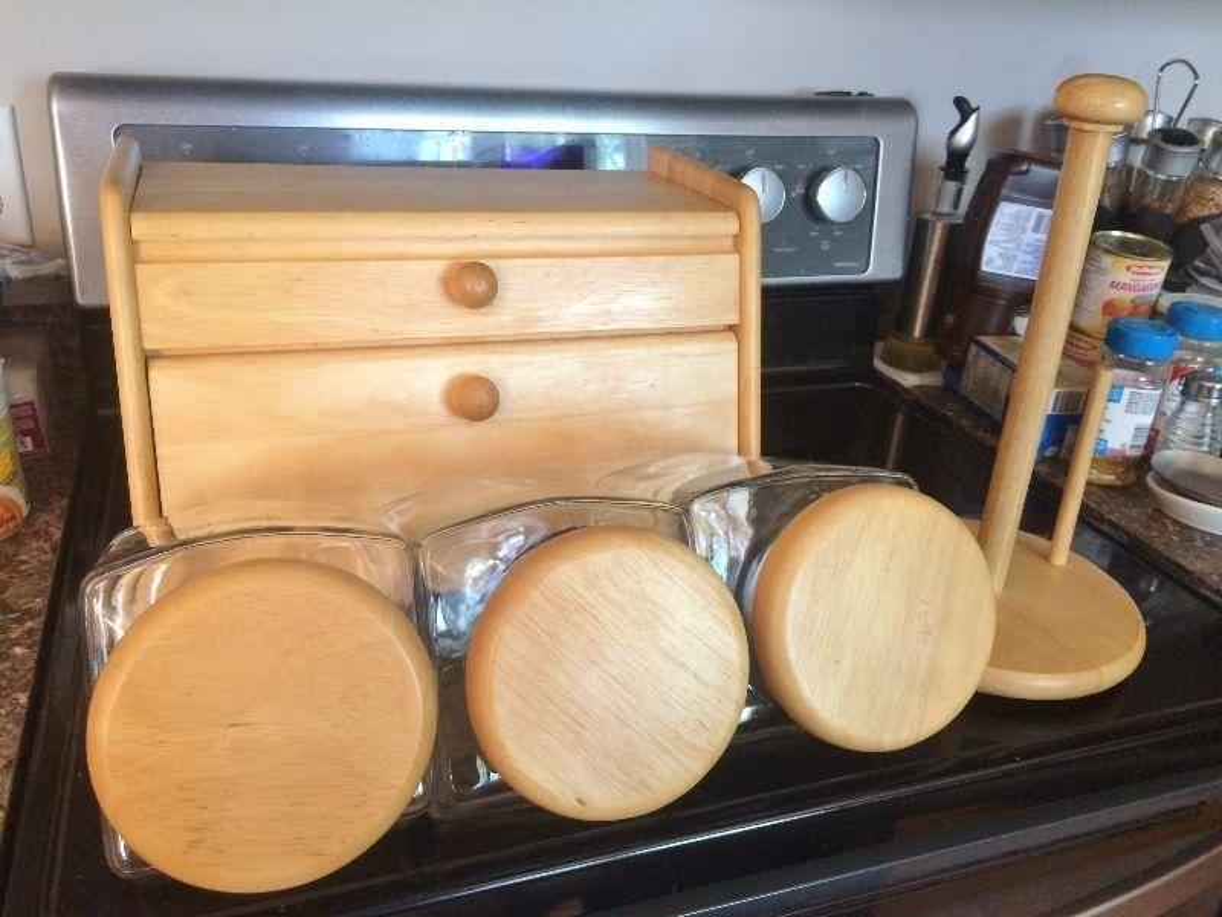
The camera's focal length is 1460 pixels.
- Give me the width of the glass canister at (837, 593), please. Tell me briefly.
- Maybe 14.9cm.
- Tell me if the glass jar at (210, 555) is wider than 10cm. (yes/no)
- yes
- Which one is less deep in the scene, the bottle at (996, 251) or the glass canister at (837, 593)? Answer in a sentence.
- The glass canister is closest.
